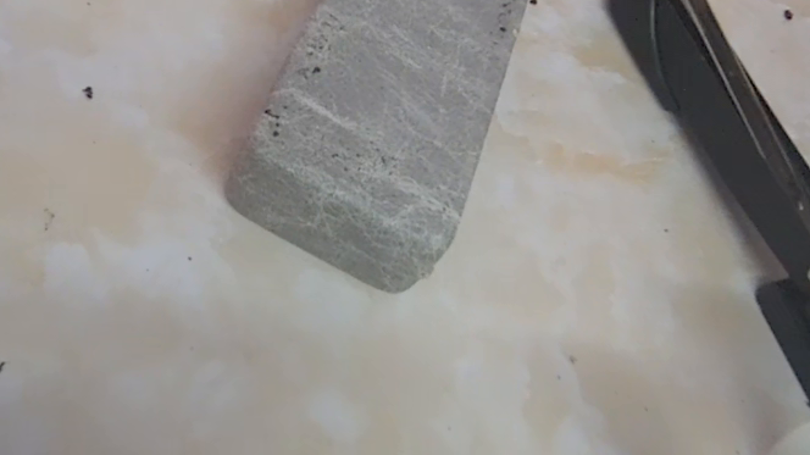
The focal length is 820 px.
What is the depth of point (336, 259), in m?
0.250
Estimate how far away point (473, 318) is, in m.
0.262
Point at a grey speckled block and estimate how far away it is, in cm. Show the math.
Pixel: (365, 146)
Opposite edges: (310, 20), (492, 111)
Size in pixels = sqrt((492 - 310)**2 + (111 - 20)**2) = 203 px
Actual size ~ 6.3 cm
Depth = focal length * actual size / size in pixels = 820 * 6.3 / 203 = 25.4 cm
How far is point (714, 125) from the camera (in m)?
0.320
